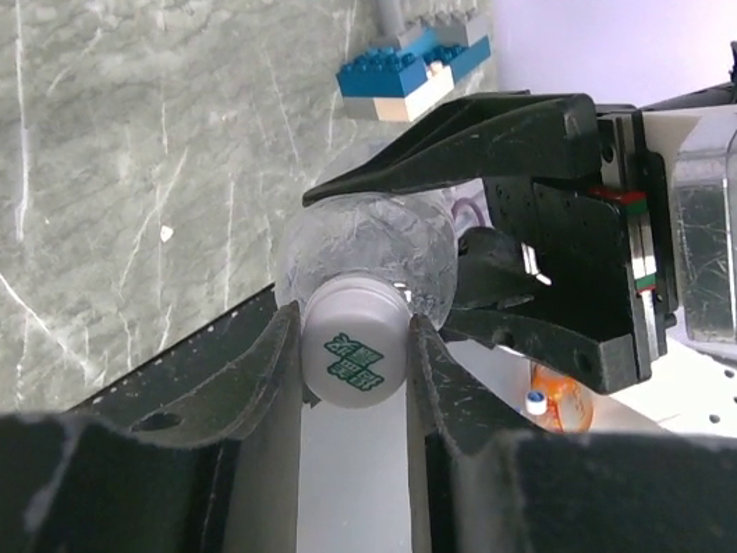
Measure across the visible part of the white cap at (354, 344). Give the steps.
Physical size ≈ 3.4 cm
Edges: (350, 407), (359, 275)
Apparent size = √((359 − 350)² + (407 − 275)²) = 132 px
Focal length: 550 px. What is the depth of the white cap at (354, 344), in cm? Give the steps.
Distance from the camera = focal length × physical size / apparent size = 550 × 3.4 / 132 = 14.2 cm
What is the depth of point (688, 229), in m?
0.10
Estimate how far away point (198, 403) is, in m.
0.09
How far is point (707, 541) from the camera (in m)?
0.04
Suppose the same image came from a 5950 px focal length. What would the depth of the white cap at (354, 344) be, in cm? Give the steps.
Distance from the camera = focal length × physical size / apparent size = 5950 × 3.4 / 132 = 153.3 cm
